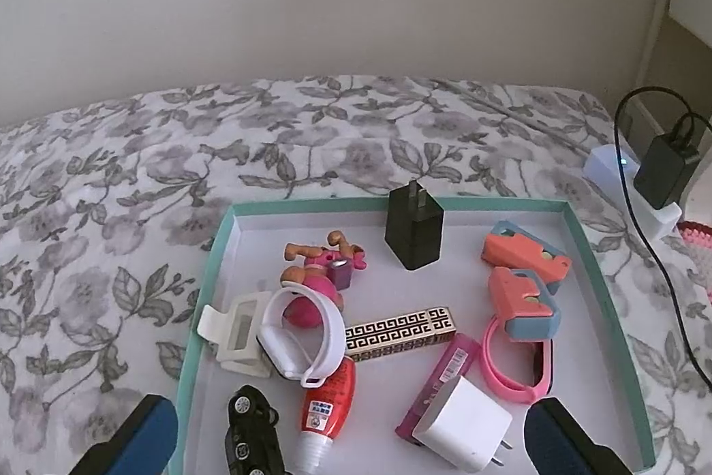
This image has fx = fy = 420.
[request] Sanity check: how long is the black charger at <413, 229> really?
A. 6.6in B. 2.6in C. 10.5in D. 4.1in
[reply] B
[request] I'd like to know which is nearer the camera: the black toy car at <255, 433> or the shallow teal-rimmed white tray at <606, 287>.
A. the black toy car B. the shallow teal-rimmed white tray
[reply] A
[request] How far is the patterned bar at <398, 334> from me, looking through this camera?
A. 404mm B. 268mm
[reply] B
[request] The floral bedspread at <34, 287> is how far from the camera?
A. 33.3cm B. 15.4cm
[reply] A
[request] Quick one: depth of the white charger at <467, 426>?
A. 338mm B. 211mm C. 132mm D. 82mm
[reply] B
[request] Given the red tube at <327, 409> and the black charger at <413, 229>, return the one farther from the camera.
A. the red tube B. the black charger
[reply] B
